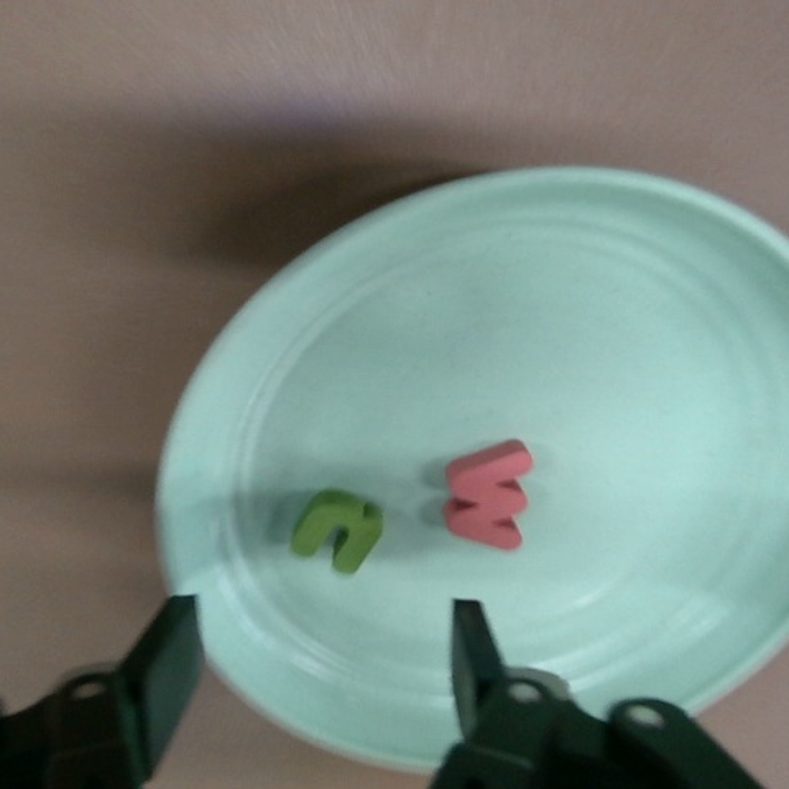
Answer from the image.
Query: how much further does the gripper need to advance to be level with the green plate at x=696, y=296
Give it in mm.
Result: 16 millimeters.
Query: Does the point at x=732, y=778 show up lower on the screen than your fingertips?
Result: Yes.
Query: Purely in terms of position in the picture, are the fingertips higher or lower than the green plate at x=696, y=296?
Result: In the picture, the fingertips appear lower than the green plate at x=696, y=296.
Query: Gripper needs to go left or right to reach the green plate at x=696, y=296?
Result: Right, as far as I can tell.
